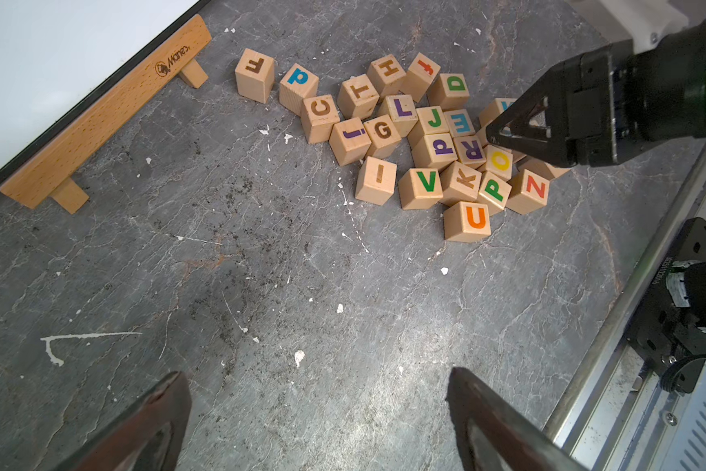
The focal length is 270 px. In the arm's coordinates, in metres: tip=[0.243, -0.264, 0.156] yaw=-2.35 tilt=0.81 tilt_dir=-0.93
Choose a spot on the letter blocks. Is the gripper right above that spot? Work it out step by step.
Letter blocks: at (434, 120)
Where the gripper would land: (292, 357)
Gap right in the picture ≈ 0.139 m
Gap up in the picture ≈ 0.213 m
Picture right, in the arm's axes = (cos(yaw), sin(yaw)) = (cos(-2.35), sin(-2.35)) = (-0.703, -0.711)
Picture up, in the arm's axes = (-sin(yaw), cos(yaw)) = (0.711, -0.703)
Move = gap right · picture right + gap up · picture up = 0.139 · (-0.703, -0.711) + 0.213 · (0.711, -0.703) = (0.054, -0.249) m
Target = tip + move = (0.243, -0.264) + (0.054, -0.249) = (0.297, -0.513) m
Distance to move = √(0.054² + (-0.249)²) = 0.255 m
Lined up (within 0.02 m)? 0.255 ≥ 0.02, so no
